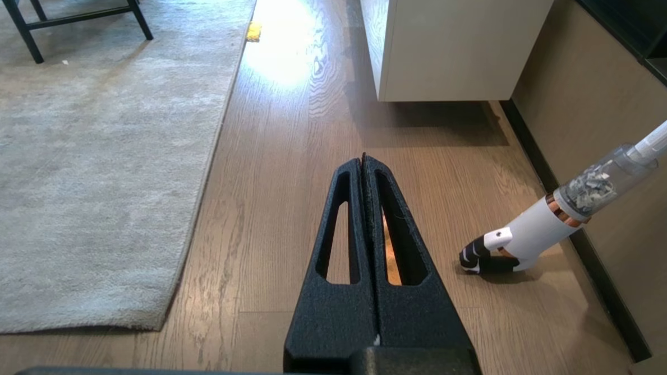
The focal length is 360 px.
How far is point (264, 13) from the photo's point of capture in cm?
162.7

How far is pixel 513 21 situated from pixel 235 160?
0.808m

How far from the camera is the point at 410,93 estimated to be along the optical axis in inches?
39.99

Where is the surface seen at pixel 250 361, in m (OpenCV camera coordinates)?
(-0.161, 0.334, 0.685)

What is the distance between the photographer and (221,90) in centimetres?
123.5

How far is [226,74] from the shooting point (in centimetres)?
129.6

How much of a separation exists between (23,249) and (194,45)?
3.116ft

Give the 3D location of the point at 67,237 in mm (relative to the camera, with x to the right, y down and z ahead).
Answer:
(-642, 121, 849)

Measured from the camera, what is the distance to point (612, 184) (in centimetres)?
60.9

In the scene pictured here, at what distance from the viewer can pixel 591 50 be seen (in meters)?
0.792

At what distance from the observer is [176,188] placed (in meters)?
0.950

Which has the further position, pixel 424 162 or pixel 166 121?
pixel 166 121

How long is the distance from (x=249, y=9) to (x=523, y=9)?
122.2 cm

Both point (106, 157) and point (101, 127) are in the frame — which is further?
point (101, 127)

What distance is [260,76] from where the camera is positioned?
1.302 m

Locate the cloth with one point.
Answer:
[389, 250]

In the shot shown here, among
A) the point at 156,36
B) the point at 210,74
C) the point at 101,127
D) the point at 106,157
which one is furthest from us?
the point at 156,36

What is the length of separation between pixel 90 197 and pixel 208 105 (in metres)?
0.454
